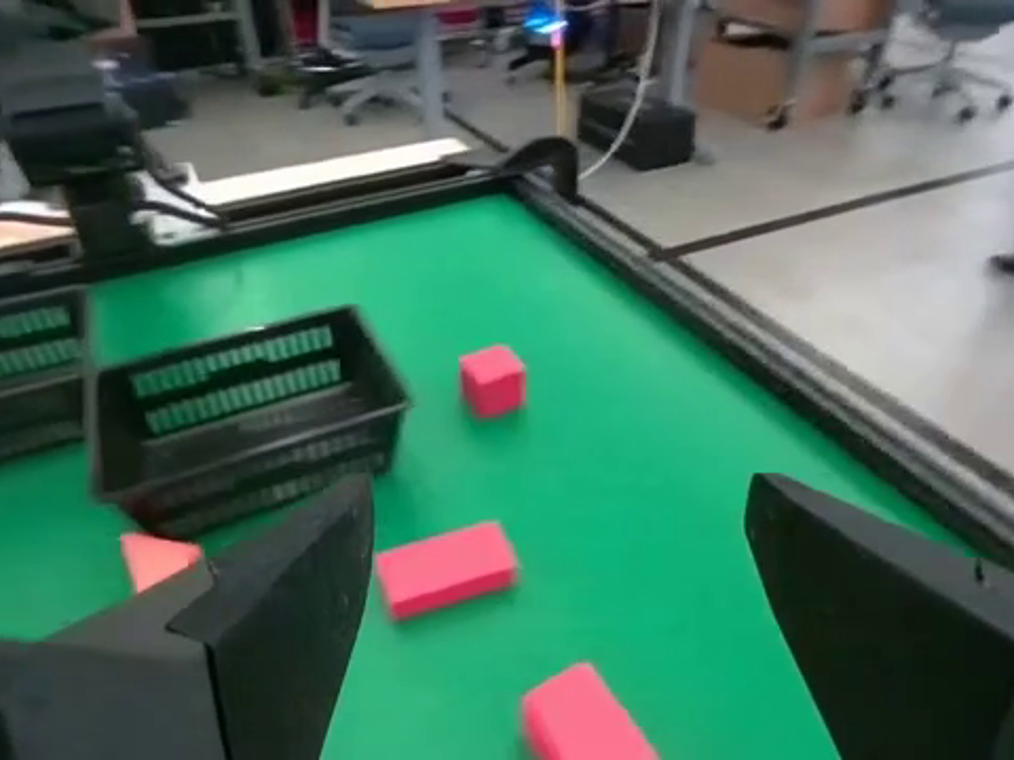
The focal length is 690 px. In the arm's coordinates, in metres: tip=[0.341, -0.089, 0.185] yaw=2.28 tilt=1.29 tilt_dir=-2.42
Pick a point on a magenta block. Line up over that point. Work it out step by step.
Magenta block: pixel (579, 714)
Spot straight below the gripper: below the picture
Gap right in the picture: about 0.013 m
Gap up in the picture: about 0.047 m
Picture right, in the arm's axes = (cos(yaw), sin(yaw)) = (cos(2.28), sin(2.28)) = (-0.651, 0.759)
Picture up, in the arm's axes = (-sin(yaw), cos(yaw)) = (-0.759, -0.651)
Move = gap right * picture right + gap up * picture up = 0.013 * (-0.651, 0.759) + 0.047 * (-0.759, -0.651) = (-0.044, -0.021) m
Target = tip + move = (0.341, -0.089) + (-0.044, -0.021) = (0.297, -0.110) m
Distance to move = sqrt((-0.044)^2 + (-0.021)^2) = 0.049 m
Lined up to begin with (within 0.02 m)? 0.049 >= 0.02, so no
